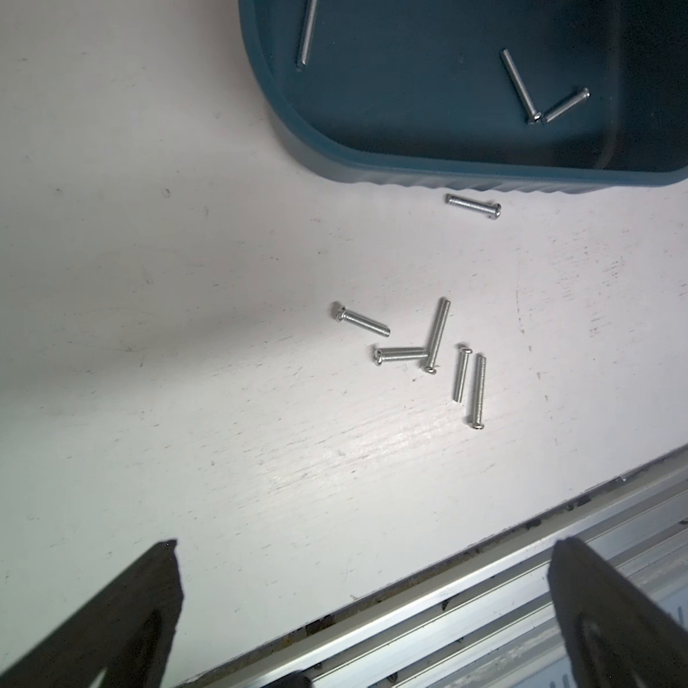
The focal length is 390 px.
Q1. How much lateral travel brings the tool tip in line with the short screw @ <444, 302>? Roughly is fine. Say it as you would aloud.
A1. forty-four millimetres right

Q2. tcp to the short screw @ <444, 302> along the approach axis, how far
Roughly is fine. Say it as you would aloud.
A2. one hundred fifty-seven millimetres

